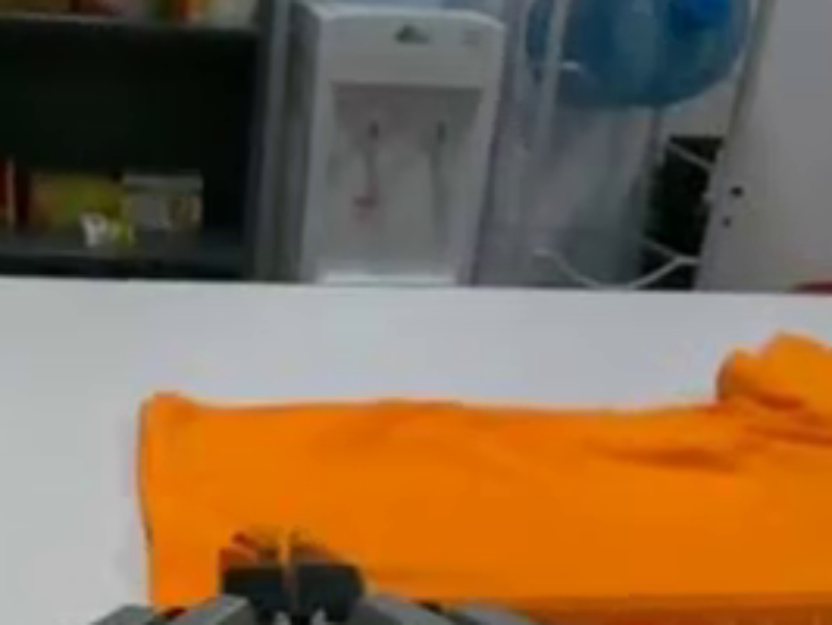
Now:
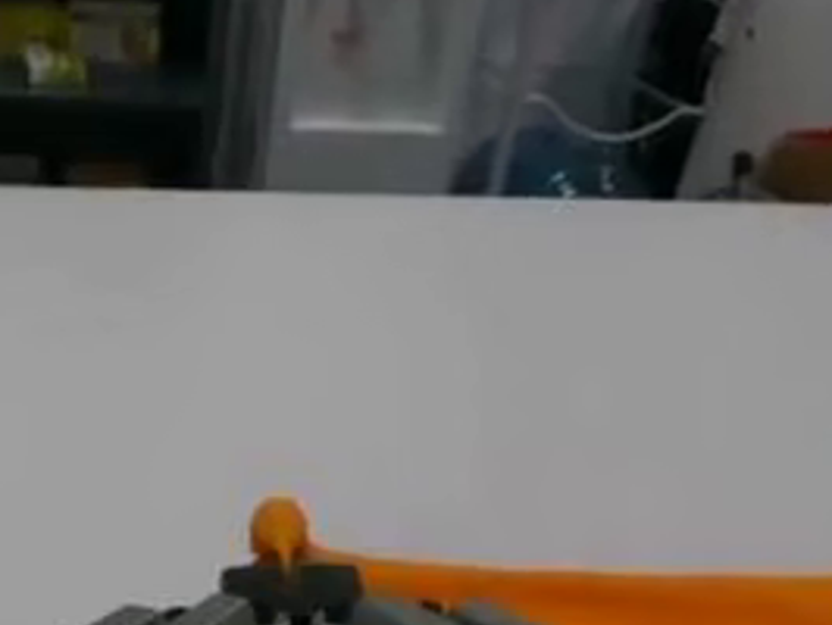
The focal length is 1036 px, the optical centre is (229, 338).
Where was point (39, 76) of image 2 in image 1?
[94, 240]
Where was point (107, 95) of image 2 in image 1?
[153, 254]
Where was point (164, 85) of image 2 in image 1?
[204, 248]
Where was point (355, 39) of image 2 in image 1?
[372, 203]
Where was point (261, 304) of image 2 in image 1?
[239, 350]
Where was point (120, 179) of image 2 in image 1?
hidden
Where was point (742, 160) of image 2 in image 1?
hidden
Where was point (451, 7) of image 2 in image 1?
[457, 173]
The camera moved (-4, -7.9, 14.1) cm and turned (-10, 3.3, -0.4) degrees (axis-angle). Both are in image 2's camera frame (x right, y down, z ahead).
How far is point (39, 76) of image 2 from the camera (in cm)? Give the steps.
Match in image 1: (94, 240)
Lens distortion: small
Corrected for the turn = (94, 240) rotated by (10, -3.3, 0.4) degrees = (29, 49)
Disparity in y = 49 - 76 = -27 px
Pixels from centre = 49 - 338 = -289 px
Depth = (focal length * move down - pixels from centre * move ahead) / disparity = (1036 * (-7.9) - (-289) * 14.1) / (-27) = (-8184.4 - (-4074.9)) / (-27) = -4109.5 / (-27) = 152.2 cm
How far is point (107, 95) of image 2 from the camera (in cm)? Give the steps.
Match in image 1: (153, 254)
Lens distortion: small
Corrected for the turn = (153, 254) rotated by (10, -3.3, 0.4) degrees = (91, 66)
Disparity in y = 66 - 95 = -29 px
Pixels from centre = 66 - 338 = -272 px
Depth = (focal length * move down - pixels from centre * move ahead) / disparity = (1036 * (-7.9) - (-272) * 14.1) / (-29) = (-8184.4 - (-3835.2)) / (-29) = -4349.2 / (-29) = 150.0 cm
